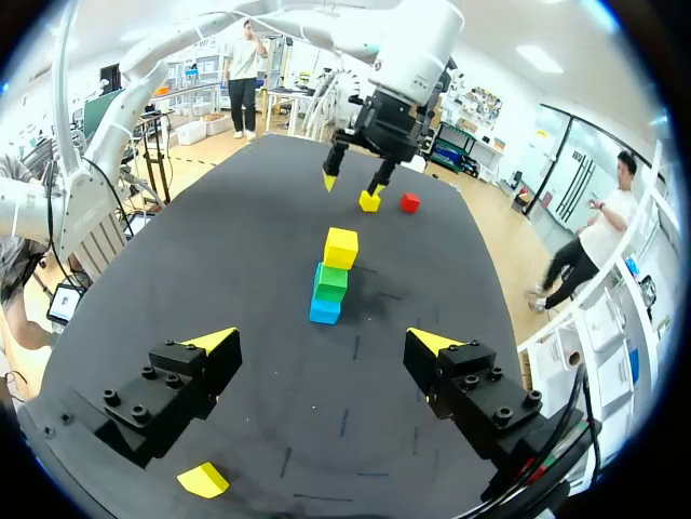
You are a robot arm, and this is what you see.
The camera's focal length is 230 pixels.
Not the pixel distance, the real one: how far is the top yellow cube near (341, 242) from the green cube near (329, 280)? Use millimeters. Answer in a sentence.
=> From the top yellow cube near (341, 242) to the green cube near (329, 280) it is 40mm.
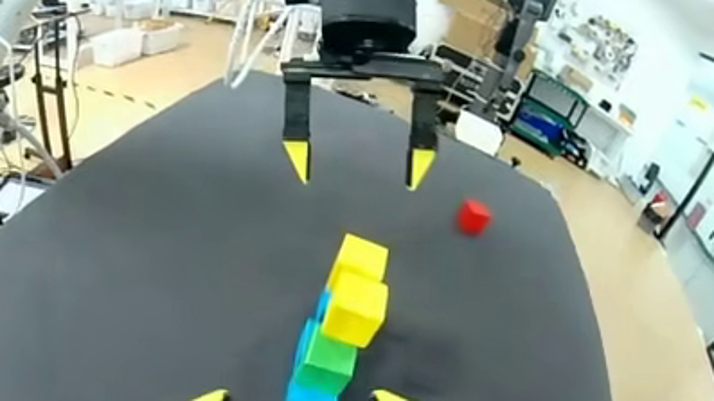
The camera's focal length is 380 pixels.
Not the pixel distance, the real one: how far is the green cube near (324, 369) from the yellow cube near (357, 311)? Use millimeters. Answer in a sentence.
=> From the green cube near (324, 369) to the yellow cube near (357, 311) it is 40mm.
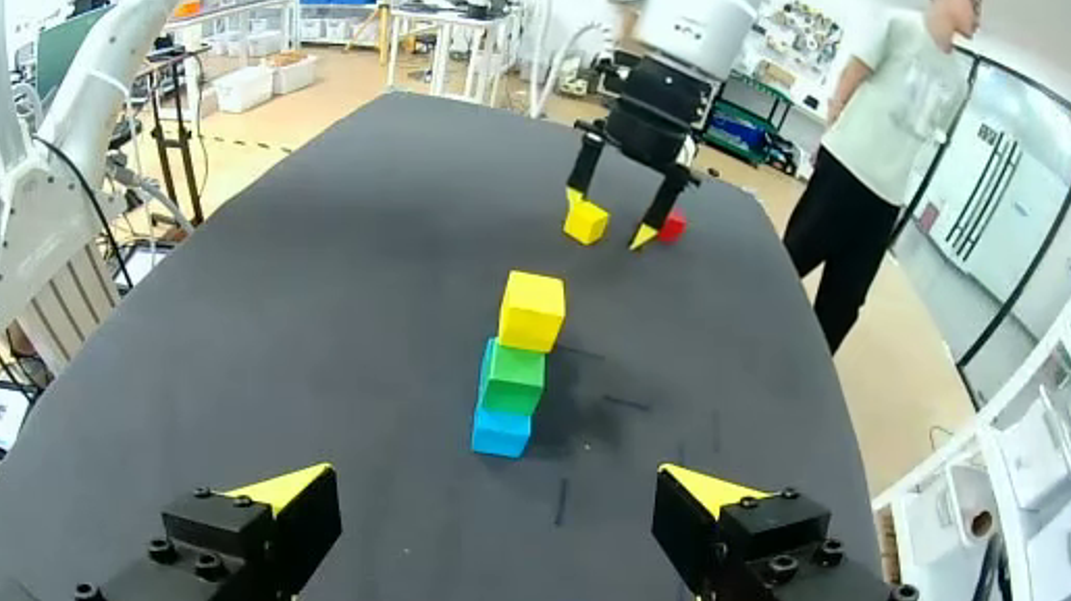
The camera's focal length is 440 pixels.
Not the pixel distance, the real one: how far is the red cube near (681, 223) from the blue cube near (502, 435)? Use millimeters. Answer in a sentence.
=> From the red cube near (681, 223) to the blue cube near (502, 435) it is 342mm.
